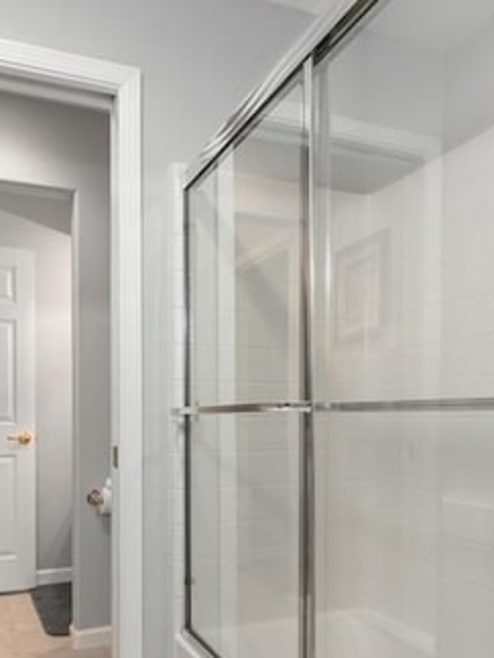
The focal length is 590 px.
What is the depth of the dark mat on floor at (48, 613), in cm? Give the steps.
Opposite edges: (51, 584), (51, 636)
Actual size: about 27.0 cm
Size in pixels = 636 - 584 = 52 px
Distance = focal length * actual size / size in pixels = 590 * 27.0 / 52 = 306.3 cm
